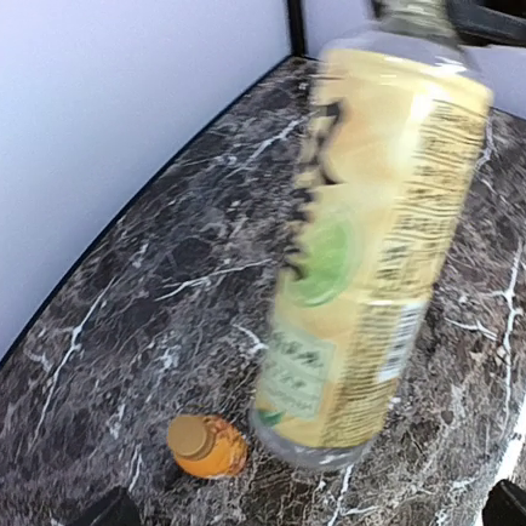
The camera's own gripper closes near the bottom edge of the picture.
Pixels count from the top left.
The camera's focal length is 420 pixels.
What forward advance puts the fingertips level with the orange bottle at pixel column 207, row 447 (metres)?
0.196
The gripper needs to line up with the orange bottle at pixel column 207, row 447; what side-to-side move does that take (metres)?
left by 0.089
